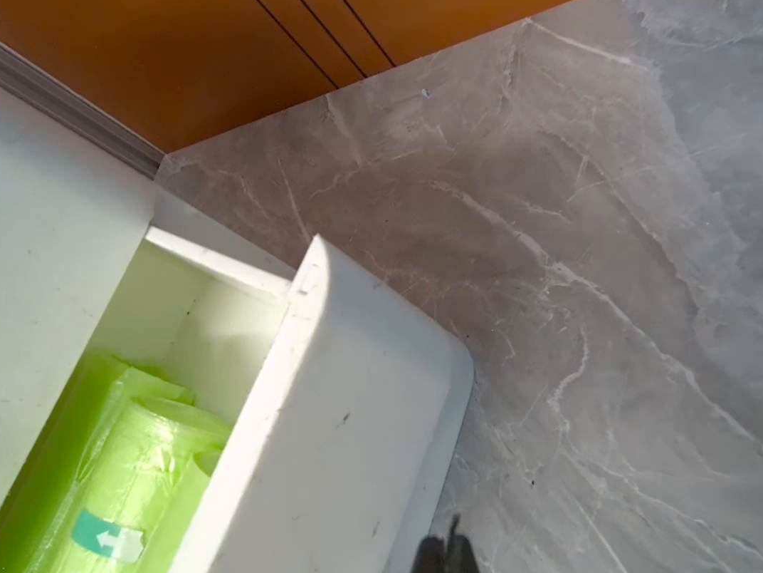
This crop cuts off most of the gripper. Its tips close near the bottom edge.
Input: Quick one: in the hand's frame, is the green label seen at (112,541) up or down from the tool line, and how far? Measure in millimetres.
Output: 89 mm down.
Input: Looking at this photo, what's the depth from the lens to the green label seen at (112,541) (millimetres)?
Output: 200 mm.
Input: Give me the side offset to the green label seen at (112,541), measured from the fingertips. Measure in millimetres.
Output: 139 mm to the left.
